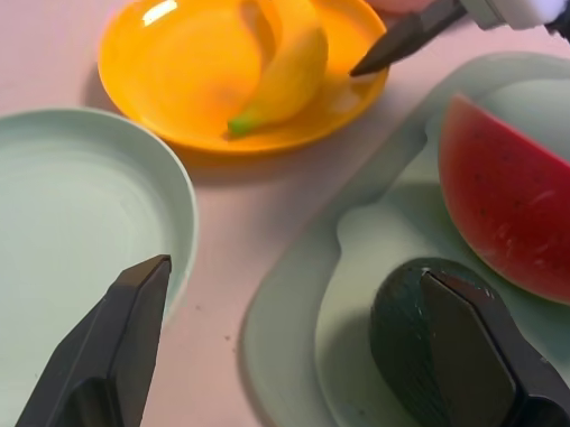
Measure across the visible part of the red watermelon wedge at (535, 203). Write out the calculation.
Real size ≈ 5.7 cm
Edge pixels: (495, 269), (562, 160)
Size in the image = √((562 − 495)² + (269 − 160)²) = 128 px
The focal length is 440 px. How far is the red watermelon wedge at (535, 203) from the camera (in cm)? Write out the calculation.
Distance from the camera = focal length × real size ÷ size in the image = 440 × 5.7 ÷ 128 = 19.6 cm
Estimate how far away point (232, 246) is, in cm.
24.1
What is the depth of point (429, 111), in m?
0.284
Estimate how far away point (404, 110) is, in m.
0.288
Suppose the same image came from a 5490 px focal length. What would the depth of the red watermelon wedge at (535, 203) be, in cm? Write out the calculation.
Distance from the camera = focal length × real size ÷ size in the image = 5490 × 5.7 ÷ 128 = 244.5 cm
